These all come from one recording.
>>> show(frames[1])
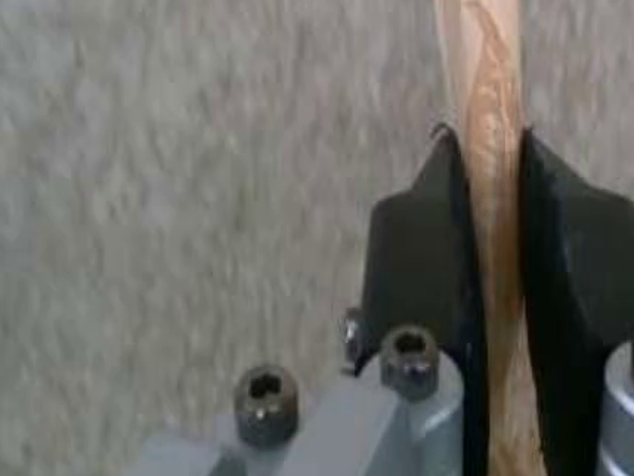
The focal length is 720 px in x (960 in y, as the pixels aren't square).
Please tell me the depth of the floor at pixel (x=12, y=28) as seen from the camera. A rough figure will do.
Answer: about 6 in
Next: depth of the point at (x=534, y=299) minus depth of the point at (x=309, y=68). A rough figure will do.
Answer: about -1 in
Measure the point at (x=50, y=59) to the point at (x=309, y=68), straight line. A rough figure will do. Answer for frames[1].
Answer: about 2 in
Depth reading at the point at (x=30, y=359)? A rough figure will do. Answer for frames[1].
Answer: about 6 in
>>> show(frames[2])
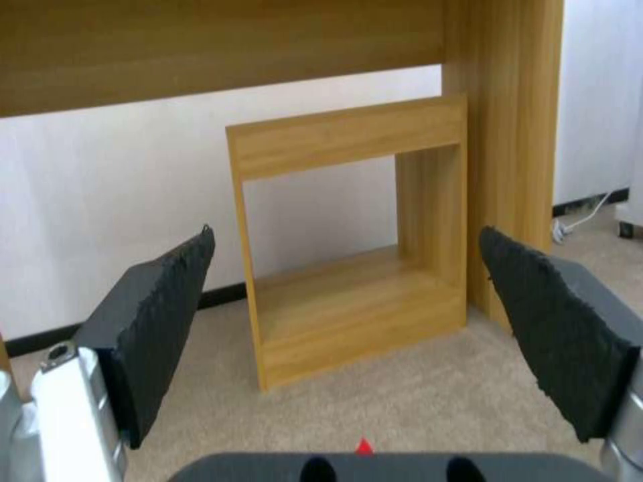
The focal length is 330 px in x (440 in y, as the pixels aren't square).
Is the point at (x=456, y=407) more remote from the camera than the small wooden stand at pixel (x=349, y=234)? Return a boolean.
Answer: false
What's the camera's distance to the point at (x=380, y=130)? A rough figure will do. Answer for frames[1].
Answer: about 6 in
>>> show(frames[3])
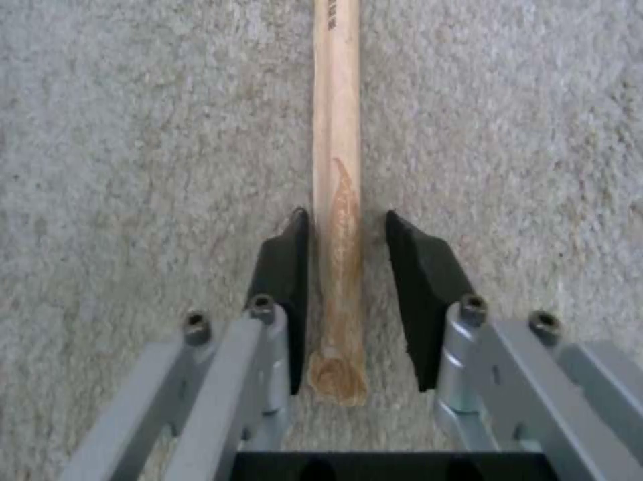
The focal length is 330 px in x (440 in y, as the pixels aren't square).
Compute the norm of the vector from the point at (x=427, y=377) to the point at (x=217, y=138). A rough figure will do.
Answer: about 4 in
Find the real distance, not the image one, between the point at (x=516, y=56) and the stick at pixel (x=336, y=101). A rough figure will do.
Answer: about 3 in
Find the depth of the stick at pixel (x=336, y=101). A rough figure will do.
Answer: about 5 in
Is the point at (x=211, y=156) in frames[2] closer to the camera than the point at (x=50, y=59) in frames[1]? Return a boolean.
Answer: false
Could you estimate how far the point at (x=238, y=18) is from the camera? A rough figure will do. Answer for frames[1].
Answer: about 6 in
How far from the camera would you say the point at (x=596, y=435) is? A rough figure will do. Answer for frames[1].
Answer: about 4 in
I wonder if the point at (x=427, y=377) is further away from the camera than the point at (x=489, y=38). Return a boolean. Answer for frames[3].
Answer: false
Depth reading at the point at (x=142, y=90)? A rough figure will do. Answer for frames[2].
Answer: about 32 in
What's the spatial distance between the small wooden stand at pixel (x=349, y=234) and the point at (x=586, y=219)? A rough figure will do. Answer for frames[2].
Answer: about 44 in
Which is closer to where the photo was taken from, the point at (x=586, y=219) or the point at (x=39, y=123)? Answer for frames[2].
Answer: the point at (x=39, y=123)
